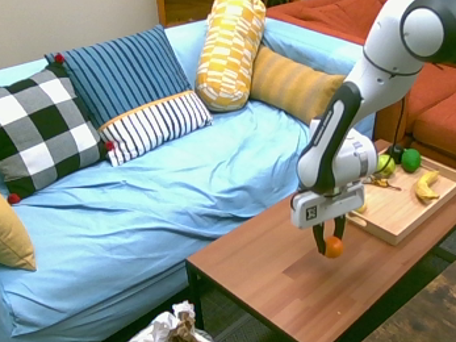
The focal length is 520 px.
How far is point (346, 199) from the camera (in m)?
1.26
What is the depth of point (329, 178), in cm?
104.1
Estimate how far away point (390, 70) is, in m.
0.91
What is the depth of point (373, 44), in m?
0.92
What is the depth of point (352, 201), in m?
1.27
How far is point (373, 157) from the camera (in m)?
1.10
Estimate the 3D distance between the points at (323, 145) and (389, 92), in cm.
16.2
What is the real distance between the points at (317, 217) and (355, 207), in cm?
11.4
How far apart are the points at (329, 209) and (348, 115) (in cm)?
33.5
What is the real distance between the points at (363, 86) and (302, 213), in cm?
36.7
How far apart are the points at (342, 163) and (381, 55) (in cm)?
23.6
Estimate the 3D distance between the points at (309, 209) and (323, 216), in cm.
4.7
